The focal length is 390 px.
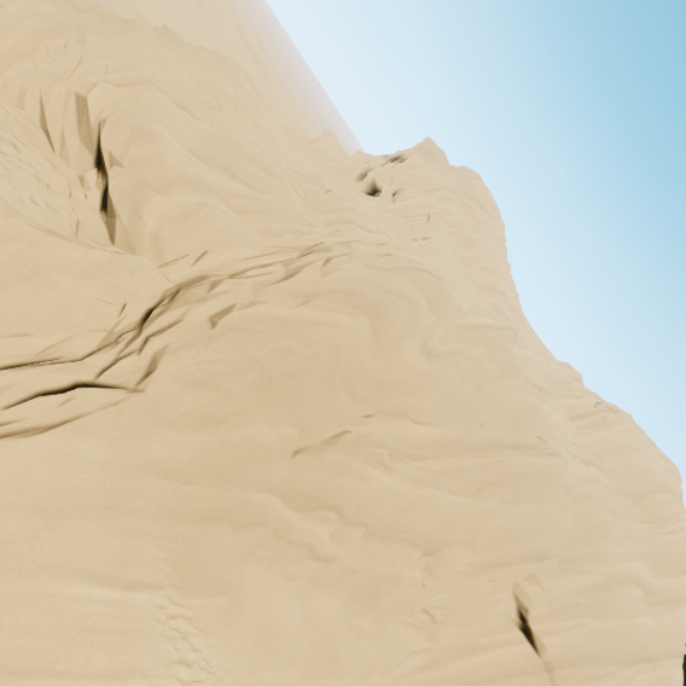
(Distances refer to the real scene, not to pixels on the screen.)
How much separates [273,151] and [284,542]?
13.9 m

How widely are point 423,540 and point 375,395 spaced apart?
4.28m

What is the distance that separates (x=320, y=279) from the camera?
9.25 meters

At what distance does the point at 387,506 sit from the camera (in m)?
10.4

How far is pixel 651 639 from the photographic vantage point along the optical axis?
521 inches

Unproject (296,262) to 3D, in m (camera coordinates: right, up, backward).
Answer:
(-1.22, 2.16, -10.27)

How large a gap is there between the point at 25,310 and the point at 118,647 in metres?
8.76

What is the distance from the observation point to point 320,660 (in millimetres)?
8924

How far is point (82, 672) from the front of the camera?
622cm

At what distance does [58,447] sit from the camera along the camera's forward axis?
7.06m

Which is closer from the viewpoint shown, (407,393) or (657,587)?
(407,393)

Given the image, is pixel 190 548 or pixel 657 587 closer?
pixel 190 548

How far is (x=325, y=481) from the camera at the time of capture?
9252mm

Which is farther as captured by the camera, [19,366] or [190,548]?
[19,366]

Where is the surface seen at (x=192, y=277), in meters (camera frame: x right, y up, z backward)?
(-4.36, 1.95, -11.35)

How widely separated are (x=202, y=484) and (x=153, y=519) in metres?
1.01

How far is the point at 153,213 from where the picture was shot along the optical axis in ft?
38.9

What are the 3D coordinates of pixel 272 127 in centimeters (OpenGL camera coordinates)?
(-291, 897, -1584)

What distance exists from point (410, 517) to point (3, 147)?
1634 cm

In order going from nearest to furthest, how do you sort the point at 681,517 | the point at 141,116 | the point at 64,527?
the point at 64,527, the point at 141,116, the point at 681,517

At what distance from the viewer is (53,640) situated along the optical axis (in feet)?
20.6

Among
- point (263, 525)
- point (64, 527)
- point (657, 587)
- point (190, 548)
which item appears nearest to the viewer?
point (64, 527)

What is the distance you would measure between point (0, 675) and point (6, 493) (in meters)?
2.49
